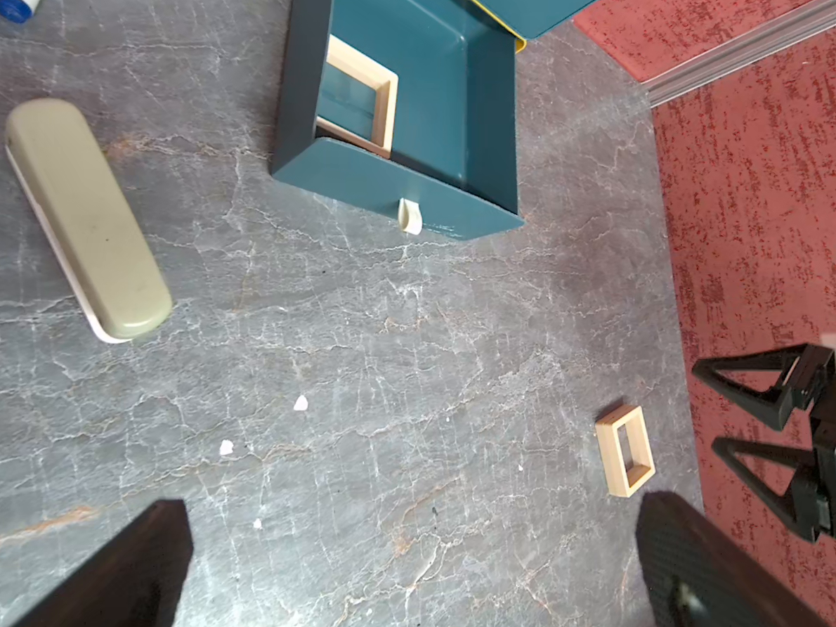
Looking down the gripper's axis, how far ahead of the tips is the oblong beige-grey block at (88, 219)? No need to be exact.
Still 13 cm.
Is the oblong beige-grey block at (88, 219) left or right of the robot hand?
The oblong beige-grey block at (88, 219)? left.
